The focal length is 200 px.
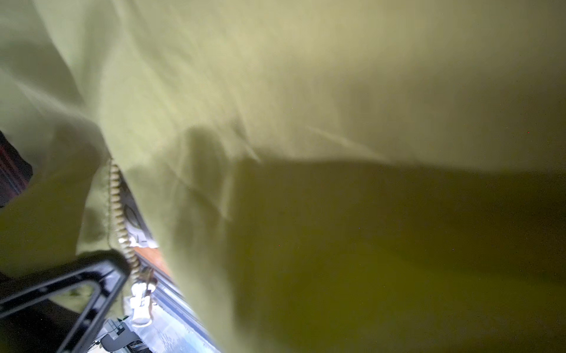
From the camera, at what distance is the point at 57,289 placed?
0.10 meters

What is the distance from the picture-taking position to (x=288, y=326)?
0.06m

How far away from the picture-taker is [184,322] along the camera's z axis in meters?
0.26

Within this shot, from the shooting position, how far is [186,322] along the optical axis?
0.848 ft

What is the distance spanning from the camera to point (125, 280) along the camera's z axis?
101 millimetres

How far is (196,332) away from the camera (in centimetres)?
25.2
